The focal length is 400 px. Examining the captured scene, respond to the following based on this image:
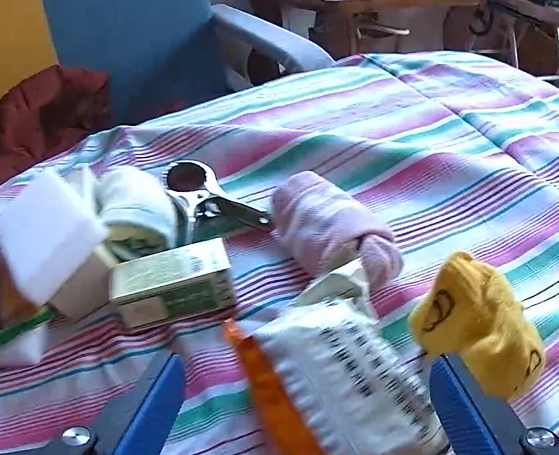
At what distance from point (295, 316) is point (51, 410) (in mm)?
159

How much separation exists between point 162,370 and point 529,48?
1.949 meters

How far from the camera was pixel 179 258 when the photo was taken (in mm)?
225

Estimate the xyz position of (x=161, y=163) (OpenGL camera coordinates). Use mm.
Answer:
(-105, 56, -338)

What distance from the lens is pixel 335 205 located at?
0.231 m

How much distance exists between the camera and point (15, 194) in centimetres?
33.5

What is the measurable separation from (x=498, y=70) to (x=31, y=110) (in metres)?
0.733

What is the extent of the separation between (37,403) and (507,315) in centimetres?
25.7

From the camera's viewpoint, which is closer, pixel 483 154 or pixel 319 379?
pixel 319 379

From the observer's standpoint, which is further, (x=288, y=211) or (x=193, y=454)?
(x=288, y=211)

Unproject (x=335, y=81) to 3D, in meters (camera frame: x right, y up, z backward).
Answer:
(0.064, 0.173, -0.447)

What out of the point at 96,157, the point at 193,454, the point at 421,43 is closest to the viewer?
the point at 193,454

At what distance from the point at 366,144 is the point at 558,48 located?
5.370 ft

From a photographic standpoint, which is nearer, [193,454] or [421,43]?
[193,454]

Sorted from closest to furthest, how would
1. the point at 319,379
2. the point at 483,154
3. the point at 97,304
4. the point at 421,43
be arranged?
the point at 319,379 < the point at 97,304 < the point at 483,154 < the point at 421,43

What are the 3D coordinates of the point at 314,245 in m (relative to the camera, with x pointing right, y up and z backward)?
(0.019, -0.010, -0.219)

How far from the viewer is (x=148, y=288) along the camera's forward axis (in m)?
0.210

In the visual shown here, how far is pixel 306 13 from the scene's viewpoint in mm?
1098

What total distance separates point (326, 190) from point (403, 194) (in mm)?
78

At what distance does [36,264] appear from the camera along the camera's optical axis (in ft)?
0.581

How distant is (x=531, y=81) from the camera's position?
0.440m

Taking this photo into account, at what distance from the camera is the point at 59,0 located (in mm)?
656

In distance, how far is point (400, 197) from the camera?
0.937ft
